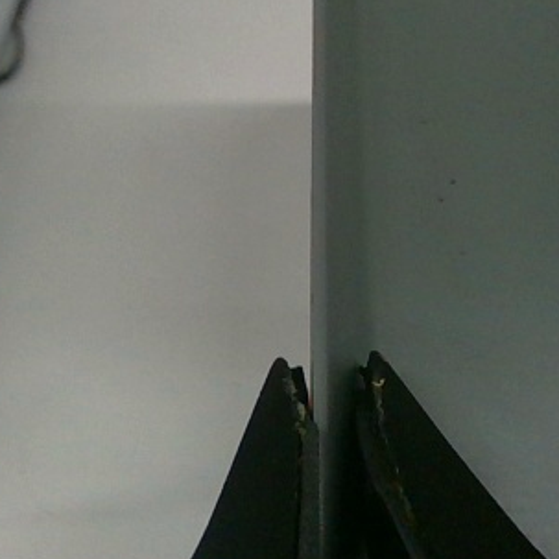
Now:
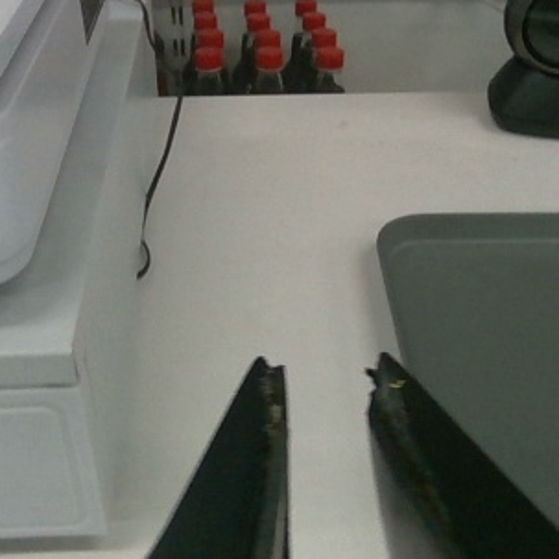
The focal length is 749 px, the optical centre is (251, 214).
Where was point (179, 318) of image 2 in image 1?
[44, 145]
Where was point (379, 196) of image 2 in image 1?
out of view
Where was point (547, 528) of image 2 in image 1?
on the gripper
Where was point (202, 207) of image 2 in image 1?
out of view
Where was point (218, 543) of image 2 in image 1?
on the gripper
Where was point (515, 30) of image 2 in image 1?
out of view
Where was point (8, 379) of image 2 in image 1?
out of view
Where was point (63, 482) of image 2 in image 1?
out of view
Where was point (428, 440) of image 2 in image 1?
on the gripper
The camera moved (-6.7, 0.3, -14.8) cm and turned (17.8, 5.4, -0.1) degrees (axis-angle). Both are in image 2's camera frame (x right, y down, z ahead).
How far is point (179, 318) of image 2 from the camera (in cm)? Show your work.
In image 1: (44, 145)
Lens distortion: small
Without the rotation = (44, 145) rotated by (-17.8, -5.4, 0.1) degrees = (-40, 382)
Shift in x = -40 - 179 = -219 px
Pixels from centre = -40 - 251 = -291 px
Depth = (focal length * move right - pixels from centre * move ahead) / shift = (749 * (-6.7) - (-291) * (-14.8)) / (-219) = (-5018.3 - 4306.8) / (-219) = -9325.1 / (-219) = 42.6 cm
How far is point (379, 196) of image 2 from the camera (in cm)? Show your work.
In image 1: out of view, so can't triangulate
Estimated depth ≈ 53.9 cm
